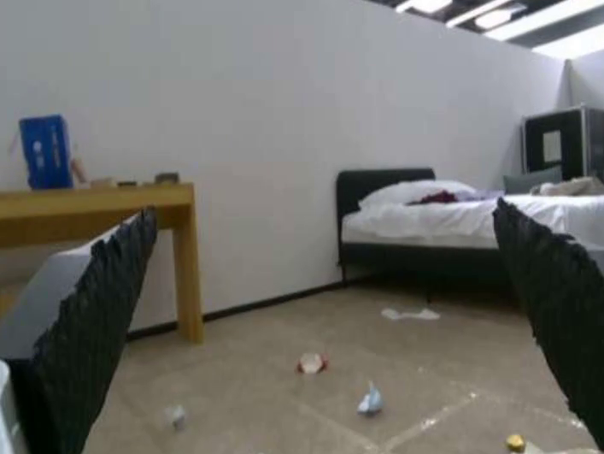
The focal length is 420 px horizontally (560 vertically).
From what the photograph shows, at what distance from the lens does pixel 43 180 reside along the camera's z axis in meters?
2.19

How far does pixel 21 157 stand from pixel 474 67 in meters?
4.71

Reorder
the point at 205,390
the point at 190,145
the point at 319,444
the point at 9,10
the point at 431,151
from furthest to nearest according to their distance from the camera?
1. the point at 431,151
2. the point at 190,145
3. the point at 9,10
4. the point at 205,390
5. the point at 319,444

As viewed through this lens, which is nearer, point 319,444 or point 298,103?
point 319,444

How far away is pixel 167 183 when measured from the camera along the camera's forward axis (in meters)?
2.60

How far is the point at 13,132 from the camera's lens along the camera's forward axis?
2.40m

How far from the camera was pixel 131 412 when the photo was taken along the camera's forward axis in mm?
1757

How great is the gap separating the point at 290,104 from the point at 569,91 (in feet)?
16.91

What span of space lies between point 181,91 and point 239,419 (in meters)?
1.98

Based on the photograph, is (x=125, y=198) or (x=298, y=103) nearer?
(x=125, y=198)

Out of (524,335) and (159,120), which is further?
(159,120)

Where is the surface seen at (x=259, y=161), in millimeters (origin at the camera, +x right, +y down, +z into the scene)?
(-342, -402, 3350)

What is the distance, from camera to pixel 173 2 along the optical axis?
295.8 cm

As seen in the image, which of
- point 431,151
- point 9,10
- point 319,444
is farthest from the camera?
point 431,151

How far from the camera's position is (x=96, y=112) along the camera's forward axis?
265.8cm

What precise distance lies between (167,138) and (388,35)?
2.44m

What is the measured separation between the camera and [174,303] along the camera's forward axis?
2948 millimetres

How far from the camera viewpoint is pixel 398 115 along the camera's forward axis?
4.28m

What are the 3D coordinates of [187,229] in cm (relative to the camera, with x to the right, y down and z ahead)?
(-72.8, 1.0, 263.7)

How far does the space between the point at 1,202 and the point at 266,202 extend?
180.4cm

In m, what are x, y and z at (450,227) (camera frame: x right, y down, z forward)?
(1.024, -0.002, 2.866)

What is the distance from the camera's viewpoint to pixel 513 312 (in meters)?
2.63

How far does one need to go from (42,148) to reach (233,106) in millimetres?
1425
